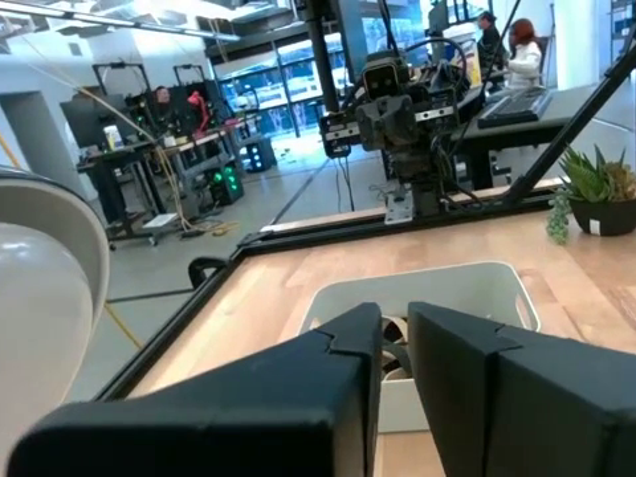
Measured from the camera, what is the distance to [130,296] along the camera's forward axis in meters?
3.208

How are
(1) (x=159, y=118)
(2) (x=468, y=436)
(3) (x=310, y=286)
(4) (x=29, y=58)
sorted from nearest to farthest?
1. (2) (x=468, y=436)
2. (3) (x=310, y=286)
3. (1) (x=159, y=118)
4. (4) (x=29, y=58)

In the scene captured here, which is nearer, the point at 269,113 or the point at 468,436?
the point at 468,436

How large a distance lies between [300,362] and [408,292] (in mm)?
389

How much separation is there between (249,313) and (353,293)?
223 millimetres

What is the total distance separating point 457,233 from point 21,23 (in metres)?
5.436

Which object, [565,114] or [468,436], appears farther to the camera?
[565,114]

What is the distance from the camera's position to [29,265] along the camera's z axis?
0.127 metres

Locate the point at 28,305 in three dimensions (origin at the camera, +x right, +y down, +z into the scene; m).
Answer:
(-0.083, 0.019, 0.128)

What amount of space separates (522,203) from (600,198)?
17.4 cm

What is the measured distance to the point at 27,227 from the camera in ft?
0.423

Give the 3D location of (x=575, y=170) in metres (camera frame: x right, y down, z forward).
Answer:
(0.341, -0.090, 0.542)

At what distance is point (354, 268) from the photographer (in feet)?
2.198

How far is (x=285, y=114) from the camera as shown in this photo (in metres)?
4.795

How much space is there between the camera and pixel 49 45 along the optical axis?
4712 millimetres

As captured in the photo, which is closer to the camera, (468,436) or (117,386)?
(468,436)

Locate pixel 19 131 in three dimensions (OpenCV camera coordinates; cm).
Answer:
(-338.2, -121.2, 510.8)

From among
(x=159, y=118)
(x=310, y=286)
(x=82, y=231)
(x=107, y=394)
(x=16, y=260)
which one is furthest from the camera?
(x=159, y=118)

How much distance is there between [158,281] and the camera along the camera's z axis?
131.09 inches

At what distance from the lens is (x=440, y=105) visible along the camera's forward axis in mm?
551

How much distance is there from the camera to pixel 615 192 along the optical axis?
524 millimetres

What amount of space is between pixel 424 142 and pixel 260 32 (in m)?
4.585

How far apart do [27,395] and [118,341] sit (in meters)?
2.769
